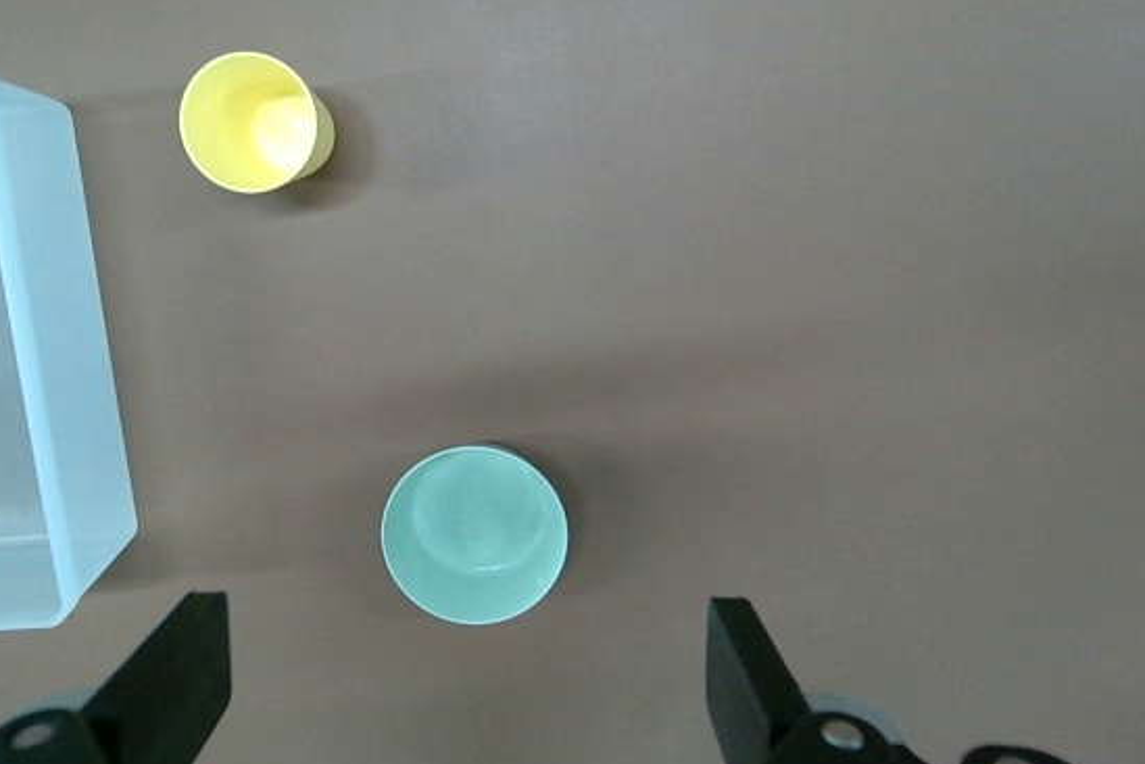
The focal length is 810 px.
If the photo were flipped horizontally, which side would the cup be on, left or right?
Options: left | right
right
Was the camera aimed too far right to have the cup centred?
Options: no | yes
yes
